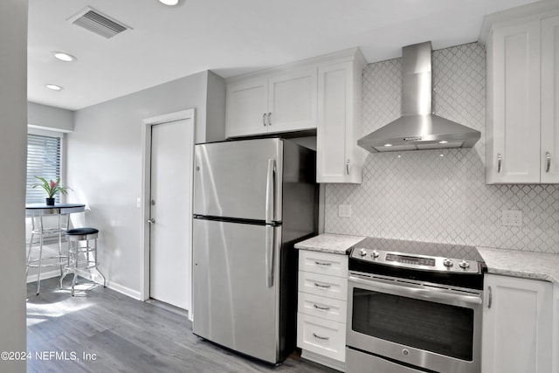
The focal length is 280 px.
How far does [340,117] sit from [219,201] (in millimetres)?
1291

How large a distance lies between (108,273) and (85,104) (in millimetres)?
2487

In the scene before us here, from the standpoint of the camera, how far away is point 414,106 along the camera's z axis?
7.63 ft

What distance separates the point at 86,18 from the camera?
6.56 ft

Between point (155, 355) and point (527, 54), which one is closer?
point (527, 54)

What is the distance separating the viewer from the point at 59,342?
247cm

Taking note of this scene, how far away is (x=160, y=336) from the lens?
2.59 m

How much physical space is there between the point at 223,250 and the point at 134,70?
208 cm

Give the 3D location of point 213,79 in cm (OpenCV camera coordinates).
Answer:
(-69, -112, 294)

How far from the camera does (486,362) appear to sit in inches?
65.1

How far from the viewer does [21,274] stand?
0.96 m

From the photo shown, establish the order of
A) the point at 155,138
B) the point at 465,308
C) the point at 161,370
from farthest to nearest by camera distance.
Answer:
1. the point at 155,138
2. the point at 161,370
3. the point at 465,308

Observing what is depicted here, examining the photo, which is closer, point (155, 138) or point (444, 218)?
point (444, 218)

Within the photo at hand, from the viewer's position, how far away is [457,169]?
2318 millimetres

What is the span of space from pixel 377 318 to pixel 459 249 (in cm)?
83

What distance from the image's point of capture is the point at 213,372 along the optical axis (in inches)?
82.9

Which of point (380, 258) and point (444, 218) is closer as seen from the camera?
point (380, 258)

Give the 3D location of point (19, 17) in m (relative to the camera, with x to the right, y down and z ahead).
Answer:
(-0.88, -0.57, 0.94)

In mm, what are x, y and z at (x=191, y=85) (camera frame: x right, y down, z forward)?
(-939, -1083, 2988)

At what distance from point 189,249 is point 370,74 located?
2.59 m

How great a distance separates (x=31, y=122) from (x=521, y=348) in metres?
5.84

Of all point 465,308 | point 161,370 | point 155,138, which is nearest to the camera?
point 465,308

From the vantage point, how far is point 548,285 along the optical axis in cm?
152
